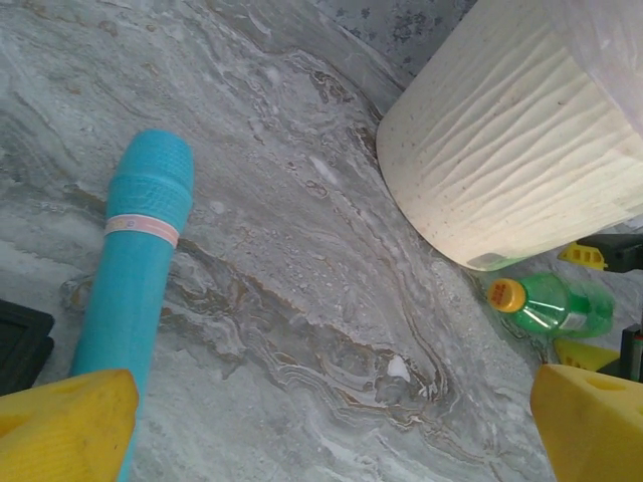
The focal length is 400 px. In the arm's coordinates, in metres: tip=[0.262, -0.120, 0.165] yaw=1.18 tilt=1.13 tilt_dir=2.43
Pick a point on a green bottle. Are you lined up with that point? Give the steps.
Green bottle: pixel (548, 303)
Going straight down, the gripper lands at: (169, 447)
Gap right in the picture ≈ 0.300 m
Gap up in the picture ≈ 0.130 m
Picture right, in the arm's axes = (cos(yaw), sin(yaw)) = (cos(1.18), sin(1.18)) = (0.381, 0.925)
Picture up, in the arm's axes = (-sin(yaw), cos(yaw)) = (-0.925, 0.381)
Move = gap right * picture right + gap up * picture up = 0.300 * (0.381, 0.925) + 0.130 * (-0.925, 0.381) = (-0.006, 0.327) m
Goal = tip + move = (0.262, -0.120) + (-0.006, 0.327) = (0.256, 0.207) m
Length of the move = sqrt((-0.006)^2 + 0.327^2) = 0.327 m
Lined up (within 0.02 m)? 0.327 >= 0.02, so no
